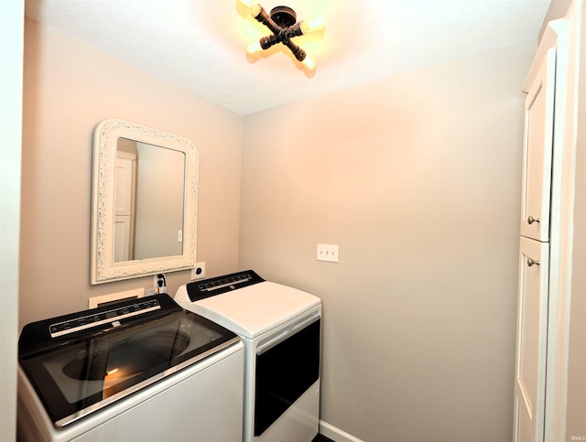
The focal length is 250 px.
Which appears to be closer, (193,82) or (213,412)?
(213,412)

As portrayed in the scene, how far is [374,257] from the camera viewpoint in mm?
1564

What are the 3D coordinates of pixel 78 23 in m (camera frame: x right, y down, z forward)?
(-1.00, -0.92, 1.18)

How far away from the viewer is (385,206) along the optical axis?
5.01 ft

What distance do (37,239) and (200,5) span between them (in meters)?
1.29

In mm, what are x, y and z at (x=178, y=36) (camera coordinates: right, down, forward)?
(-566, -911, 1248)

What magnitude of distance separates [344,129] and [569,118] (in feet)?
3.65

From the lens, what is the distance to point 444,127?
1.36 m

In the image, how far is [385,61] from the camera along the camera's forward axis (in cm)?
141

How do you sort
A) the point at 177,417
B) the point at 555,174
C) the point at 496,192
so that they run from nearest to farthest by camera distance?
1. the point at 555,174
2. the point at 177,417
3. the point at 496,192

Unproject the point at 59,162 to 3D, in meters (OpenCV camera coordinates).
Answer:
(-1.15, -0.29, 1.25)

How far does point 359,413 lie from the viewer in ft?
5.29

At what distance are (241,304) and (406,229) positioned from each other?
1053 millimetres

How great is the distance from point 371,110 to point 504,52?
66 cm

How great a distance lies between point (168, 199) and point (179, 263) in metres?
0.43

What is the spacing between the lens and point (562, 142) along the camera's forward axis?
2.38 feet

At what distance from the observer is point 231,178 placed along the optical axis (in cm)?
212

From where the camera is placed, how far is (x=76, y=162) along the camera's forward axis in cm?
131

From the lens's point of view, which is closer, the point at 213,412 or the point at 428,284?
the point at 213,412

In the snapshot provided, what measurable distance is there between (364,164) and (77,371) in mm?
1681

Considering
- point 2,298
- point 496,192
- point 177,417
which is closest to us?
point 2,298

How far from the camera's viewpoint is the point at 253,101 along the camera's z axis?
1.92 metres

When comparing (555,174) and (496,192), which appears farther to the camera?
(496,192)
